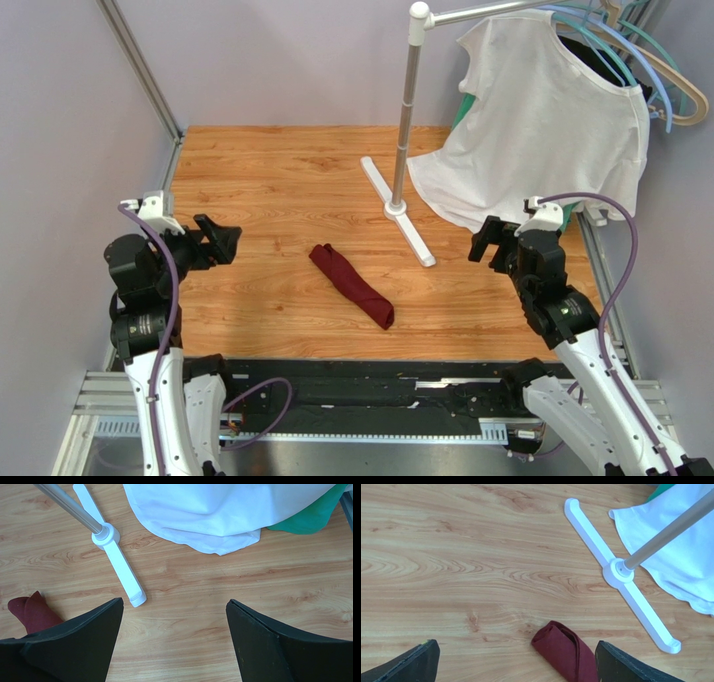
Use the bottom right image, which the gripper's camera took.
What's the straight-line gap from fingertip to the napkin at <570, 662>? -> 0.303 m
